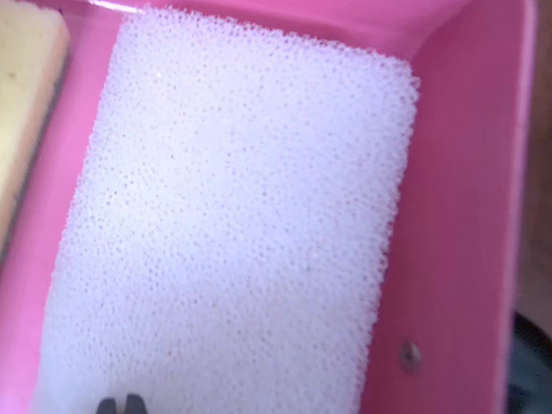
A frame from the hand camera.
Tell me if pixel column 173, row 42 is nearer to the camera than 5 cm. no
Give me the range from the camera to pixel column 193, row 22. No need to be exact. It's roughly 12 cm from the lens.
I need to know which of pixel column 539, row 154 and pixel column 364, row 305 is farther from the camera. Pixel column 539, row 154 is more distant.
